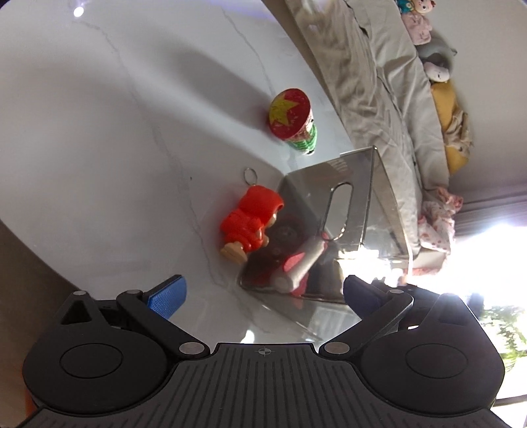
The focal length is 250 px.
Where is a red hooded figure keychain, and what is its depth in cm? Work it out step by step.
Location: (244, 226)
Edges: (232, 260), (265, 187)
Apparent size = sqrt((265 - 232)^2 + (260 - 187)^2) = 80 px
True size ≈ 8.9 cm
Depth = focal length * true size / apparent size = 250 * 8.9 / 80 = 27.8 cm
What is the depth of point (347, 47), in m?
0.734
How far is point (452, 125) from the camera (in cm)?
125.7
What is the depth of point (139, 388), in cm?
4.1
